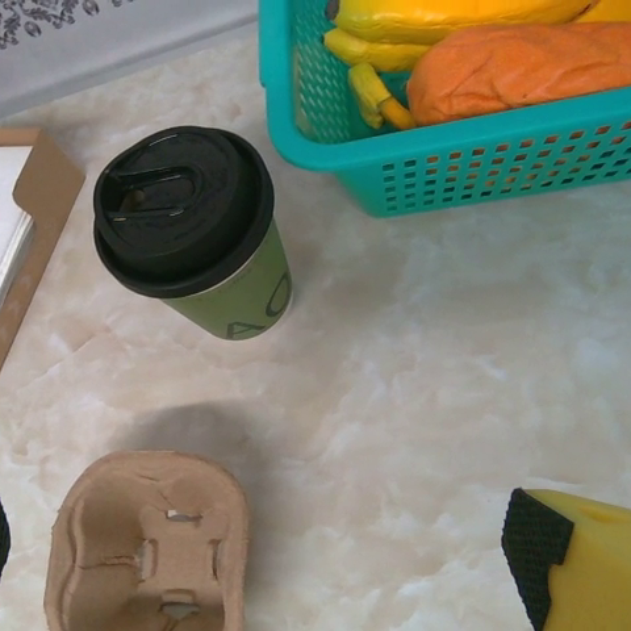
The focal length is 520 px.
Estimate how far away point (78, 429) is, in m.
0.34
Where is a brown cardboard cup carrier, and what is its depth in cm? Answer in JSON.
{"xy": [150, 533], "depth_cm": 29.6}
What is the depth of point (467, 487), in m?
0.26
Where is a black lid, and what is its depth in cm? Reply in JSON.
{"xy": [184, 200], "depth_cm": 22.8}
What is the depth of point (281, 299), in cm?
29.8
